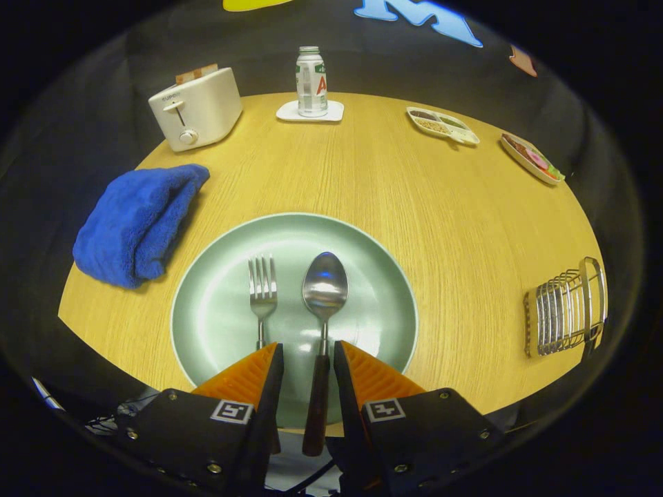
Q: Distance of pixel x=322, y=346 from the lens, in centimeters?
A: 15.6 centimeters.
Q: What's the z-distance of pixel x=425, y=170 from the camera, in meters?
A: 0.306 meters.
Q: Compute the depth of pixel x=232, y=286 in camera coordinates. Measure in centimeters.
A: 18.5 centimeters.
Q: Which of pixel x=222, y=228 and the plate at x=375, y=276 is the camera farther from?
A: Pixel x=222, y=228.
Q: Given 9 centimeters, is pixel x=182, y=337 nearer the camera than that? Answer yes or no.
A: No.
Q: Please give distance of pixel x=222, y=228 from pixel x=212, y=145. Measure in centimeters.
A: 22.5 centimeters.
